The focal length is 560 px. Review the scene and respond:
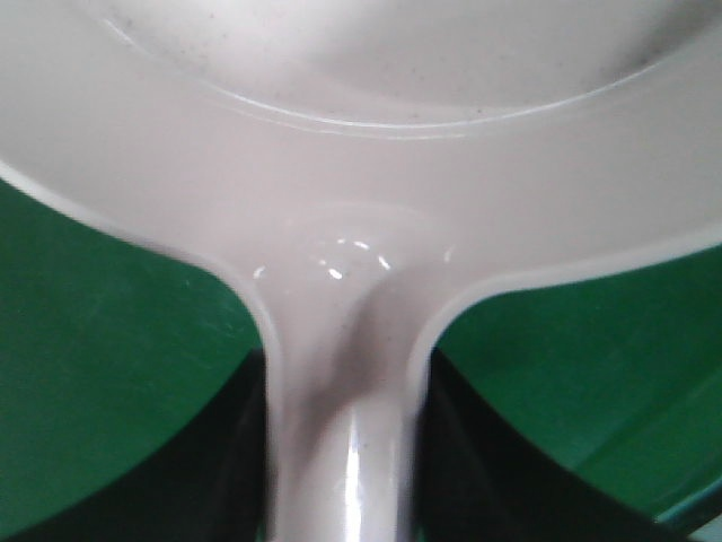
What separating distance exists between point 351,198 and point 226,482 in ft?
0.23

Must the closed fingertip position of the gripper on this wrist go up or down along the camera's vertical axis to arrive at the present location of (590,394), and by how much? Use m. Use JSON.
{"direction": "down", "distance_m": 0.021}

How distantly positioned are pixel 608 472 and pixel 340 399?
6.01 inches

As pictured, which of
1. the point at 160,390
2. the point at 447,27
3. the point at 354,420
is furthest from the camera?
the point at 160,390

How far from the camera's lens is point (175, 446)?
0.265ft

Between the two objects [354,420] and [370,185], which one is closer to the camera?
[354,420]

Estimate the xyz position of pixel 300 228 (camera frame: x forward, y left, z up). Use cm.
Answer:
(11.7, 1.0, 0.3)

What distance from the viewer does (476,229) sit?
11.0 cm

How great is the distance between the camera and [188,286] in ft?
0.65

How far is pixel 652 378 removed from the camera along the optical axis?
0.608 feet

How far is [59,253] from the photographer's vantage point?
0.20 m

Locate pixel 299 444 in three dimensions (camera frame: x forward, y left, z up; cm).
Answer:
(8.0, 0.7, -2.8)

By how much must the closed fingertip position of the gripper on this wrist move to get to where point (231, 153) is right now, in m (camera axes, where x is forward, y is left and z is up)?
(0.007, 0.026, 0.051)

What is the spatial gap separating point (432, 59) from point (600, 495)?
0.360 feet

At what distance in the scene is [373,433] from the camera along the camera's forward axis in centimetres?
8.5

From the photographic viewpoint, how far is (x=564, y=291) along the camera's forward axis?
0.17 meters

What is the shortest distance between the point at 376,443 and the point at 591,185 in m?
0.07

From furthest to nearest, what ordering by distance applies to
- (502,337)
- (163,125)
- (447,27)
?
(502,337) → (447,27) → (163,125)

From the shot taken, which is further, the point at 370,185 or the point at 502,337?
the point at 502,337

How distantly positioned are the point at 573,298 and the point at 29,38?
6.44 inches

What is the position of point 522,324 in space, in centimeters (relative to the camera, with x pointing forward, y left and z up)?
(18.4, -5.8, -2.6)

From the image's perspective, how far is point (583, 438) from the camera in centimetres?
20.1

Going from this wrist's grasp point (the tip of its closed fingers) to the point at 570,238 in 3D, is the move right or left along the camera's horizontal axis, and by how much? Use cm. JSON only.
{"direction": "right", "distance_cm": 4.2}

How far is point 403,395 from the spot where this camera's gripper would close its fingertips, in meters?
0.03

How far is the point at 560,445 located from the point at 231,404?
156mm

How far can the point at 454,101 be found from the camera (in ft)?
0.48
